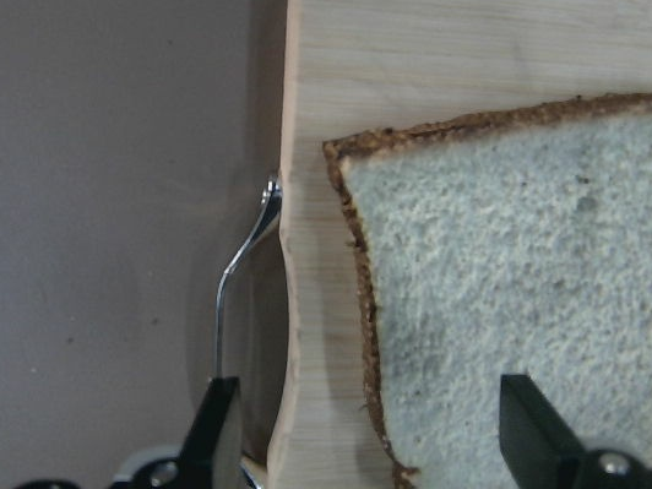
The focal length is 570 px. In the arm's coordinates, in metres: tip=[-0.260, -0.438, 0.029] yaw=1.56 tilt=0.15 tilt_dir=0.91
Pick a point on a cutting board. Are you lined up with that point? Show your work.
Cutting board: pixel (422, 36)
Going straight down, the gripper lands at: (367, 399)
Gap right in the image ≈ 0.018 m
Gap up in the image ≈ 0.101 m
Image right, in the arm's axes = (cos(yaw), sin(yaw)) = (cos(1.56), sin(1.56)) = (0.011, 1.000)
Image up, in the arm's axes = (-sin(yaw), cos(yaw)) = (-1.000, 0.011)
Move = gap right * image right + gap up * image up = 0.018 * (0.011, 1.000) + 0.101 * (-1.000, 0.011) = (-0.101, 0.019) m
Goal = tip + move = (-0.260, -0.438) + (-0.101, 0.019) = (-0.361, -0.419) m
Length of the move = sqrt((-0.101)^2 + 0.019^2) = 0.103 m
Lined up (within 0.02 m)? 0.103 >= 0.02, so no
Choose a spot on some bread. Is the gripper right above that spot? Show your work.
Bread: pixel (532, 293)
Going straight down, the gripper lands at: (367, 399)
Gap right in the image ≈ 0.048 m
Gap up in the image ≈ 0.030 m
Image right, in the arm's axes = (cos(yaw), sin(yaw)) = (cos(1.56), sin(1.56)) = (0.011, 1.000)
Image up, in the arm's axes = (-sin(yaw), cos(yaw)) = (-1.000, 0.011)
Move = gap right * image right + gap up * image up = 0.048 * (0.011, 1.000) + 0.030 * (-1.000, 0.011) = (-0.029, 0.048) m
Goal = tip + move = (-0.260, -0.438) + (-0.029, 0.048) = (-0.289, -0.390) m
Length of the move = sqrt((-0.029)^2 + 0.048^2) = 0.056 m
Lined up (within 0.02 m)? 0.056 >= 0.02, so no
